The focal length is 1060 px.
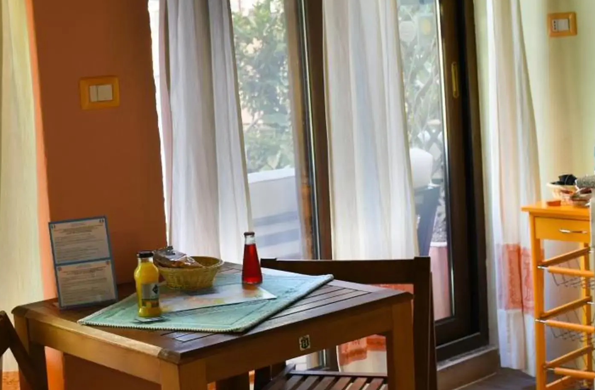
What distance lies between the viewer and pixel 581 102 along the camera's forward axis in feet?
13.5

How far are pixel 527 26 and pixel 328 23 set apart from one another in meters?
1.03

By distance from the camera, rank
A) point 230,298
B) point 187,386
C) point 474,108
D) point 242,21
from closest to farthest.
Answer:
point 187,386 < point 230,298 < point 242,21 < point 474,108

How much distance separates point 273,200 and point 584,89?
4.19ft

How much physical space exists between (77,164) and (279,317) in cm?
81

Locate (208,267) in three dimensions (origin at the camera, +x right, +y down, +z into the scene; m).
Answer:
(-0.23, 0.19, 2.76)

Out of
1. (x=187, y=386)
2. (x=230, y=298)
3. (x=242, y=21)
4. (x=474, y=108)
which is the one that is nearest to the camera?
(x=187, y=386)

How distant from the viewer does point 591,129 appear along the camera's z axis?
4.09 metres

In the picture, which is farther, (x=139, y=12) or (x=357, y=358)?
(x=357, y=358)

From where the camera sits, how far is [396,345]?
2706mm

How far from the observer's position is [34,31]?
9.33ft

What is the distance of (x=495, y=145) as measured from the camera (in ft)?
13.5

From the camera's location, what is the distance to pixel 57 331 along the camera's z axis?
2.63 meters

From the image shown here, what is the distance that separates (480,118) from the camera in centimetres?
435

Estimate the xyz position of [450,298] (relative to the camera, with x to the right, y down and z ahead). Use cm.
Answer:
(62, 42, 443)

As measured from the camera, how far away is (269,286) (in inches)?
110

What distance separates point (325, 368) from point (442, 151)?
4.08 feet

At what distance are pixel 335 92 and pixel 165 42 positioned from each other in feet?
2.29

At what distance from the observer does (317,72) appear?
12.4ft

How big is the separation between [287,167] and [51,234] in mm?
1217

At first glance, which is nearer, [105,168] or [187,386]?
[187,386]

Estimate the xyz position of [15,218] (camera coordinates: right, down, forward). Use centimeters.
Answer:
(-76, 6, 283)
